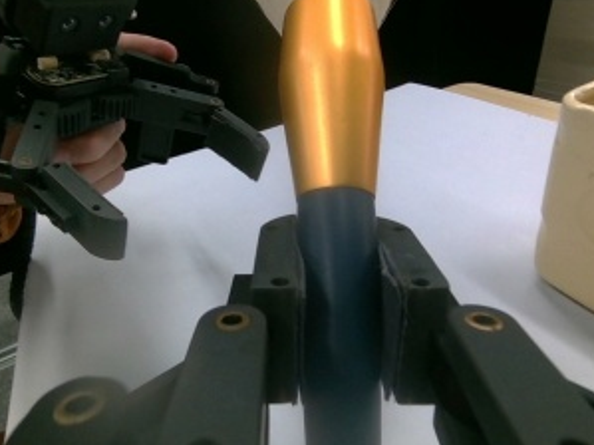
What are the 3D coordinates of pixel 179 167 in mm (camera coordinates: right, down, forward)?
(-130, -61, 479)

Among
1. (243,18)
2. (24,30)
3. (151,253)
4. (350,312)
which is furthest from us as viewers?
(243,18)

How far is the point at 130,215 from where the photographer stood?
0.401 m

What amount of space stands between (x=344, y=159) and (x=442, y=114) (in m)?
0.454

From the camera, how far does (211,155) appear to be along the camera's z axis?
0.495 meters

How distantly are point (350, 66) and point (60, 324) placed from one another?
11.07 inches

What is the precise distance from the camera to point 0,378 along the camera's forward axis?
1.131 m

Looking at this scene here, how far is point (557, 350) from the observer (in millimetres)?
214

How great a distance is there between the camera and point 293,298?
0.066 meters

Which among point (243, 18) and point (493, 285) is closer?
point (493, 285)

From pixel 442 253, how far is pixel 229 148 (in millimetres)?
156

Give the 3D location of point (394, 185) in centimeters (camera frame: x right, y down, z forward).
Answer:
(8.4, -3.2, 37.5)

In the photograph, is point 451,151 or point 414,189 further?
point 451,151

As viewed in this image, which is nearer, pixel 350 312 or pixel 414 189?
pixel 350 312

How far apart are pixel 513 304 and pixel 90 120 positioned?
25.0cm

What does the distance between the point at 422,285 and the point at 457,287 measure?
211 mm

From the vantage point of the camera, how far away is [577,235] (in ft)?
0.702

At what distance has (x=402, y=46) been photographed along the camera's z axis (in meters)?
1.028

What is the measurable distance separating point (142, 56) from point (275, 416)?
8.07 inches

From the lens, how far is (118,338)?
0.266 m

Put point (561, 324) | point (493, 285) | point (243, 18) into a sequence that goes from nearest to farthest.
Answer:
point (561, 324) → point (493, 285) → point (243, 18)

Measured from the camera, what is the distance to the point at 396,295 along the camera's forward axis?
68 mm

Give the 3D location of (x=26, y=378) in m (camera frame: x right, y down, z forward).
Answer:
(-0.157, 0.091, 0.248)
